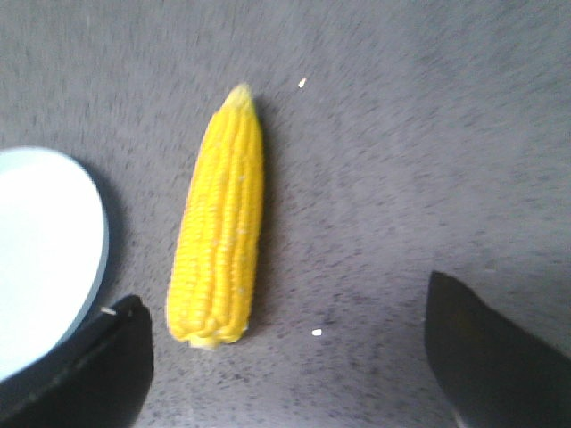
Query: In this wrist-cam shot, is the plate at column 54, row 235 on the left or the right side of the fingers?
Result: Left!
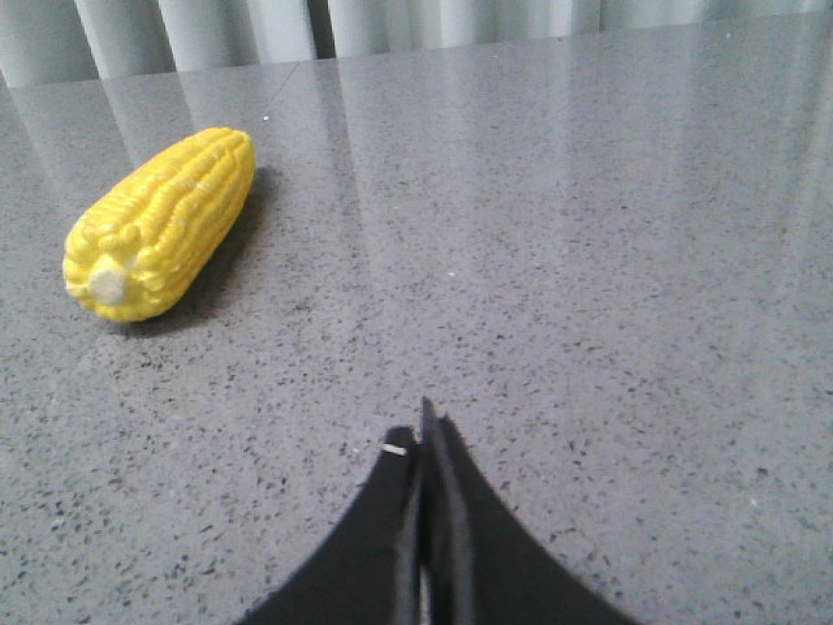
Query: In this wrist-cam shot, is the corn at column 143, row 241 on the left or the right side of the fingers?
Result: Left!
